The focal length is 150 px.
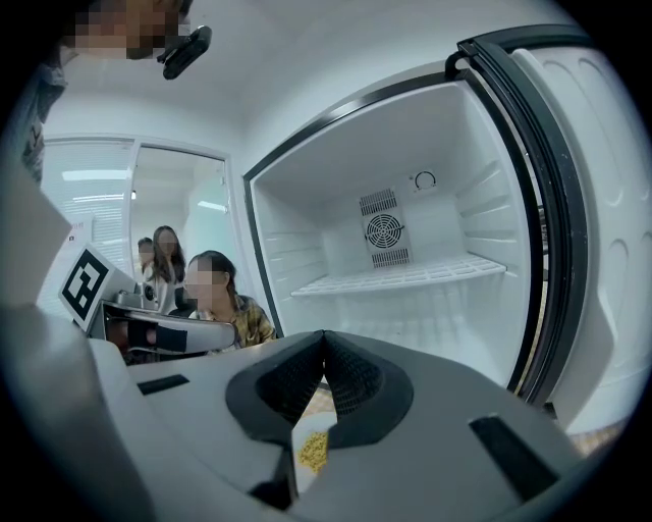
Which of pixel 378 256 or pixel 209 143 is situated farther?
pixel 209 143

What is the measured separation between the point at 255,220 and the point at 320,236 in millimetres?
199

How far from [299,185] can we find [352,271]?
0.833ft

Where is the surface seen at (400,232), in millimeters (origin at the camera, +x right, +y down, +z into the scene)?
(173, -58, 336)

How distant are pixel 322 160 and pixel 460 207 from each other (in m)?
0.284

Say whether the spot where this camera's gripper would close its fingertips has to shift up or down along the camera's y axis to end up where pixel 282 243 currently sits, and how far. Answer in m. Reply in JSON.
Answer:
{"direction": "up", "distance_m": 0.083}

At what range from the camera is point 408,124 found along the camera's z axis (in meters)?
0.166

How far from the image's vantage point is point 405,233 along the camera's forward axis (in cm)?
33.2

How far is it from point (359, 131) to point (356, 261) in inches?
11.58

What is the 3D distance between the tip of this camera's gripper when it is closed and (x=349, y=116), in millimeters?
247

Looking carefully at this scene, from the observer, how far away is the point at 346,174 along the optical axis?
0.306 metres

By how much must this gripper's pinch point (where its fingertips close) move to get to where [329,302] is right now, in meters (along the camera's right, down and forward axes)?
(0.016, 0.069, 0.305)

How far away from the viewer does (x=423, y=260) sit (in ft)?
1.053

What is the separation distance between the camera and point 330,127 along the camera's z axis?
0.175 m

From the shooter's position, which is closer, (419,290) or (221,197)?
(419,290)

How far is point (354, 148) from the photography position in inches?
8.66

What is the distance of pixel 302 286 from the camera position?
33.6 cm

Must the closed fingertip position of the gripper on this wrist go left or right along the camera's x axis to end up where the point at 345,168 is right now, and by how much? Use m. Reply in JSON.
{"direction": "right", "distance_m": 0.046}

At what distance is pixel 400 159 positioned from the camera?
26.5 cm

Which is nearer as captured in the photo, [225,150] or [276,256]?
[276,256]

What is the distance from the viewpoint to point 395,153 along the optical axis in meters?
0.242

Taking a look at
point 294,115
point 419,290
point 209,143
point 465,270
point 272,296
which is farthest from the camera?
point 209,143

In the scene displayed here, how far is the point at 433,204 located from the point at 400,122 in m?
0.198

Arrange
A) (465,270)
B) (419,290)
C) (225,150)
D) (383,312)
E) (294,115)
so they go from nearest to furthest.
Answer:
(465,270), (419,290), (383,312), (294,115), (225,150)

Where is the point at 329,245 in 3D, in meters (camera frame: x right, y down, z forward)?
(0.009, -0.035, 0.432)

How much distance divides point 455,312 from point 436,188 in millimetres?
291

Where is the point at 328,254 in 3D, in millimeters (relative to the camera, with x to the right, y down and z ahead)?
(7, -10, 436)
